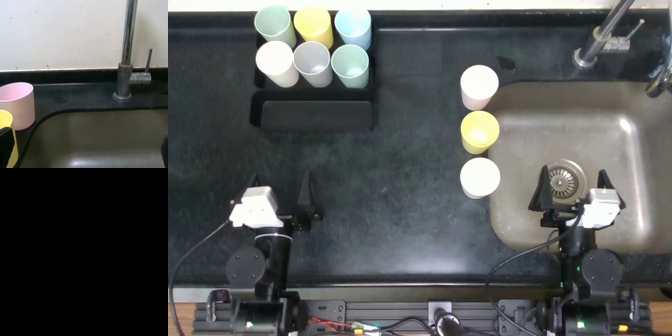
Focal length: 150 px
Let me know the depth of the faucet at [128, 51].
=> I'd say 14.2 inches.
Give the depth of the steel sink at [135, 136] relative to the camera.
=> Close to 16.1 inches.
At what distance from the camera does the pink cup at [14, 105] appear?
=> Looks like 11.4 inches.
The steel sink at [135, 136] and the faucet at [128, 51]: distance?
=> Looks like 8.9 inches.
